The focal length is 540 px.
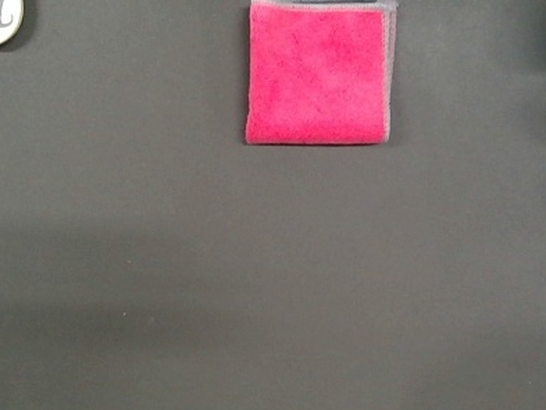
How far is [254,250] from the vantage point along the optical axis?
1.613 ft

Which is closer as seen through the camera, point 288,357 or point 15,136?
point 15,136

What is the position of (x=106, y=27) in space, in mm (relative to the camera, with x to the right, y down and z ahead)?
(-139, -147, 460)

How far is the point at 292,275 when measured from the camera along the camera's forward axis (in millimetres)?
496

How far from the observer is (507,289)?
1.637ft

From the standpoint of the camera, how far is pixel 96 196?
0.483 meters

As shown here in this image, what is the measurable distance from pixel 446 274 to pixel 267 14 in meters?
0.278

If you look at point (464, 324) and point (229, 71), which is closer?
point (229, 71)

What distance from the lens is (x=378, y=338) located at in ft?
1.660

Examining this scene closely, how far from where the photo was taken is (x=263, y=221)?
19.18 inches

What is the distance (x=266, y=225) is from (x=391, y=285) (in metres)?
0.130

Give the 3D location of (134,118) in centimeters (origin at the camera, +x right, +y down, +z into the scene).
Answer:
(-12.0, -7.4, 47.2)

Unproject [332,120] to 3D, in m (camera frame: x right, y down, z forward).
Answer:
(0.050, -0.070, 0.454)

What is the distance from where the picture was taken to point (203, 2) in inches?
17.97

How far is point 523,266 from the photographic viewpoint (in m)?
0.496

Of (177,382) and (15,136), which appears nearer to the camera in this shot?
(15,136)

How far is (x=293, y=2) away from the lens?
44.5 cm

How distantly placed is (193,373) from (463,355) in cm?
26.2

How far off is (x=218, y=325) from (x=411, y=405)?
20.7 cm

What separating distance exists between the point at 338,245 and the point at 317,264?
0.026 m

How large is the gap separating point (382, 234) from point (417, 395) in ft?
0.553
